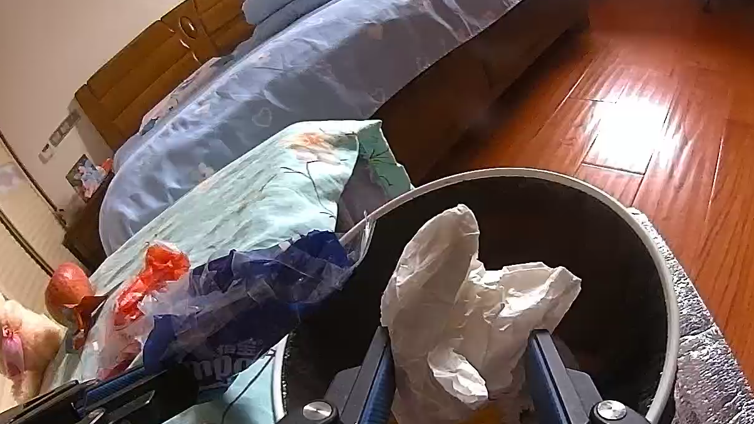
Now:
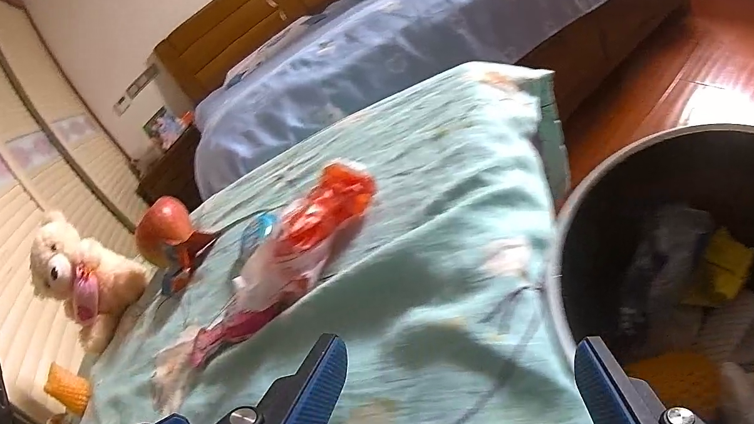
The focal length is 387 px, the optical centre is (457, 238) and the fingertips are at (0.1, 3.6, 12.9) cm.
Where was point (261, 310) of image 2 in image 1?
[111, 368]
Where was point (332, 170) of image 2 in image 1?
[154, 250]
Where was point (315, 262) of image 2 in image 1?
[143, 329]
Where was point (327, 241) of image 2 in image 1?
[151, 311]
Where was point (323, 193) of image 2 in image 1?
[148, 270]
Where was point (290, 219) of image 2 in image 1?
[120, 295]
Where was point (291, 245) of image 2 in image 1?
[123, 316]
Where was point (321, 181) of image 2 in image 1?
[146, 259]
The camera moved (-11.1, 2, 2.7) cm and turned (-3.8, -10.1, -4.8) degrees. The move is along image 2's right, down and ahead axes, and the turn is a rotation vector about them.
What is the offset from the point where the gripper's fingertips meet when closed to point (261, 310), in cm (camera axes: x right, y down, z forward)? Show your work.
In image 1: (111, 368)
Lens distortion: too large to triangulate
Depth by eye: about 21.4 cm
Right of the camera: about -12.1 cm
Down from the camera: about 4.4 cm
From the fingertips = (right, down, depth) - fingertips = (-12.1, 4.4, 21.4) - (0.1, 3.6, 12.9) = (-12.2, 0.8, 8.5) cm
Between the fingers? no
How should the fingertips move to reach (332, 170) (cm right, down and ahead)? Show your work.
In image 1: (154, 250)
Lens distortion: too large to triangulate
Depth by eye: about 24.8 cm
Right of the camera: about -8.4 cm
Down from the camera: about -4.6 cm
From the fingertips = (right, down, depth) - fingertips = (-8.4, -4.6, 24.8) - (0.1, 3.6, 12.9) = (-8.5, -8.2, 11.9) cm
Between the fingers? no
